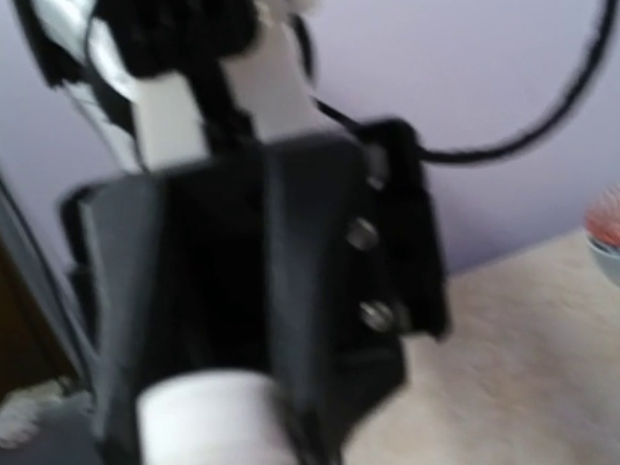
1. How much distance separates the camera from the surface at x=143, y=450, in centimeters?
10.1 centimeters.
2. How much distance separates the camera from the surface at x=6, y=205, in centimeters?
71.5 centimeters.
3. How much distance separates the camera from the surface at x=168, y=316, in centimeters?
12.7 centimeters.
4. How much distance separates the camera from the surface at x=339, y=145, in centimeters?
15.4 centimeters.
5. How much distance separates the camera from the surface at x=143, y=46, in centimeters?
15.1 centimeters.
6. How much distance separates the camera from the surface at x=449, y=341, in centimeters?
61.8 centimeters.
